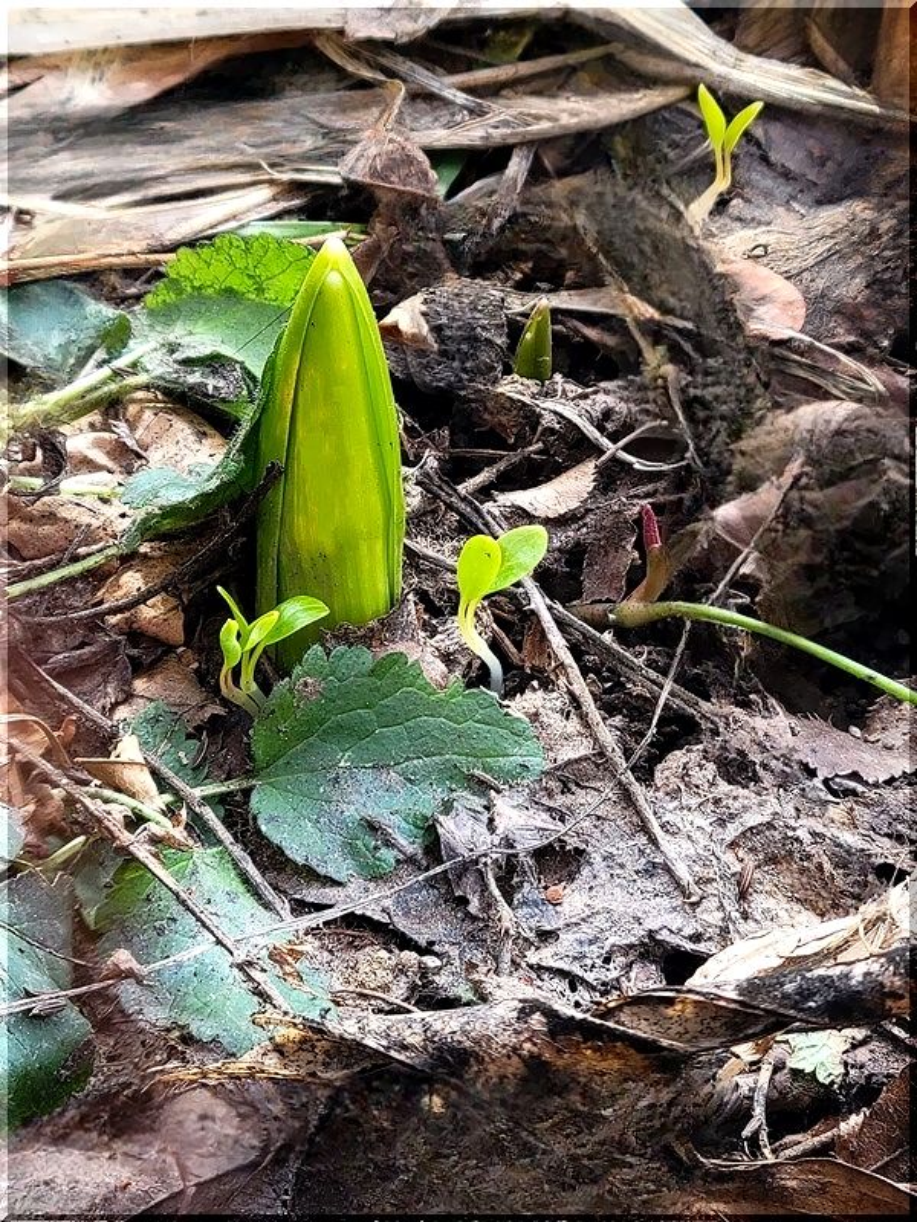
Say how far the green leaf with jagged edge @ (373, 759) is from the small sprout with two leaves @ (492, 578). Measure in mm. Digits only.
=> 34
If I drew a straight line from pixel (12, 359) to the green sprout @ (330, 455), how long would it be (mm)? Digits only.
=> 80
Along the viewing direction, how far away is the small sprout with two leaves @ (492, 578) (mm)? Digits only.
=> 274
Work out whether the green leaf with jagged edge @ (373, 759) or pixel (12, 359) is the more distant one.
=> pixel (12, 359)
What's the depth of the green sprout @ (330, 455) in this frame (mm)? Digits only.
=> 268
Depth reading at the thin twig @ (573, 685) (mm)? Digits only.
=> 297
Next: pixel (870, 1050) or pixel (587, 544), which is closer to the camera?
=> pixel (870, 1050)
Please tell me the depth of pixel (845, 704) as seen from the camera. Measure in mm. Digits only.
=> 312
